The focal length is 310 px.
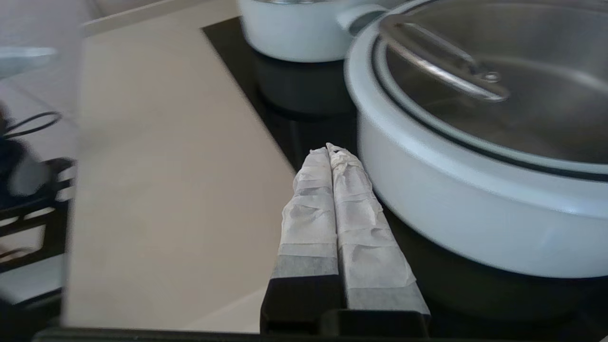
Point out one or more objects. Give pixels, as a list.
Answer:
- lid handle (437,59)

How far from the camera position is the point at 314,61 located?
52.6 cm

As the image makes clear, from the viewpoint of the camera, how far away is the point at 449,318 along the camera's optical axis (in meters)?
0.249

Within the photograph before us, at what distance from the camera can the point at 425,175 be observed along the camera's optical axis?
23.8 centimetres

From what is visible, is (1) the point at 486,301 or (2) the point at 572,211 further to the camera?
(1) the point at 486,301

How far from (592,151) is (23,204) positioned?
27.79 inches

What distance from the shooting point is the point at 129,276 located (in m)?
0.301

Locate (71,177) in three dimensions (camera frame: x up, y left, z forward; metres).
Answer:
(-0.007, 0.327, 0.422)

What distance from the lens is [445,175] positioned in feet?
0.729

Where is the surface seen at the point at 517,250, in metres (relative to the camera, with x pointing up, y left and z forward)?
(-0.062, -0.169, 0.240)

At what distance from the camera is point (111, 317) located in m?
0.275

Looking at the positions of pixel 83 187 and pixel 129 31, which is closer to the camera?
pixel 83 187

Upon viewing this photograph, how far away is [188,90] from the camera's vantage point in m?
0.533

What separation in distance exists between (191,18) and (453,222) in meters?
0.792

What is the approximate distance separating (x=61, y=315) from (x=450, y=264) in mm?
370

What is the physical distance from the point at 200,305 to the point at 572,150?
41.7cm

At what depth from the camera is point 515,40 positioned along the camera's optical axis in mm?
387

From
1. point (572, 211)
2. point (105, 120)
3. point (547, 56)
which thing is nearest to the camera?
point (572, 211)
